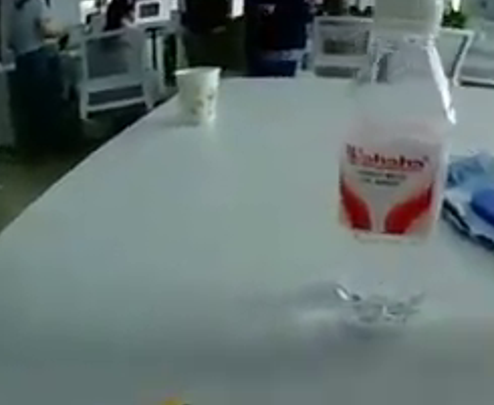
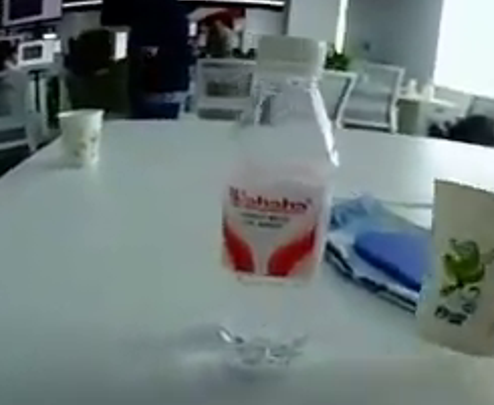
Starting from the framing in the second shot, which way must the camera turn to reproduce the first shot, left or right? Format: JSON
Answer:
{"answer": "left"}
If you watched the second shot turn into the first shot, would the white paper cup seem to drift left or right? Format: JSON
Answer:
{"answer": "right"}
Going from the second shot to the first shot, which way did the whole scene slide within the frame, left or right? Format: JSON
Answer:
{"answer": "right"}
